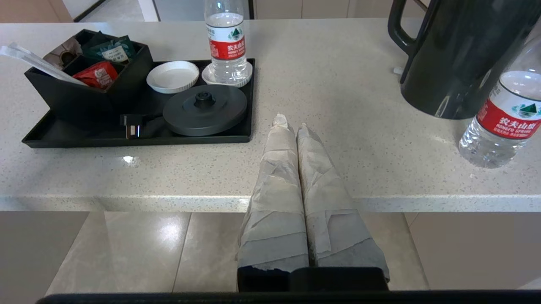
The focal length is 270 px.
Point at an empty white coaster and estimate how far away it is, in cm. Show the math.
Pixel: (172, 76)
Edges: (146, 79), (199, 75)
Apparent size = sqrt((199 - 146)^2 + (79 - 75)^2) = 53 px
Actual size ≈ 9.6 cm
Depth = focal length * actual size / apparent size = 270 * 9.6 / 53 = 48.9 cm
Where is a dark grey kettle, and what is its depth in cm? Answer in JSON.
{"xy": [456, 54], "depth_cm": 37.4}
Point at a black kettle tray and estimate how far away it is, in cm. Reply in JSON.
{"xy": [50, 134], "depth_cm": 40.9}
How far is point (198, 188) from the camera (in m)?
0.346
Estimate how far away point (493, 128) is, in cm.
32.3
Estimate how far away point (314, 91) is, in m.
0.487
